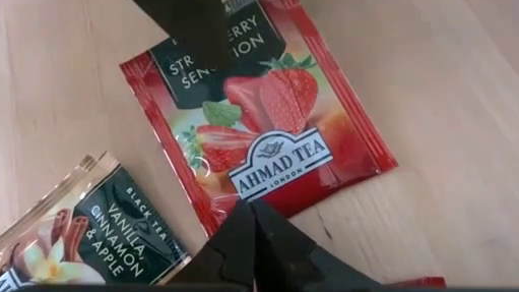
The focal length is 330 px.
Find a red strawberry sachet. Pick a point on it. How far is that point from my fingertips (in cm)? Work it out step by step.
Where the fingertips would meet: pixel (250, 226), depth ≈ 10.9 cm
Red strawberry sachet: pixel (267, 135), depth ≈ 10.1 cm
Forward = object depth - fingertip depth = 10.1 - 10.9 = -0.8 cm
Right of the fingertips ≈ 0.5 cm
Down from the fingertips ≈ -2.9 cm
Distance = √(forward² + right² + down²) = √((-0.8)² + 0.5² + (-2.9)²) = 3.0 cm
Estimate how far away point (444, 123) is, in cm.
9.2
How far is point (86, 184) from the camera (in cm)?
11.4
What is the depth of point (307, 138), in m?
0.098
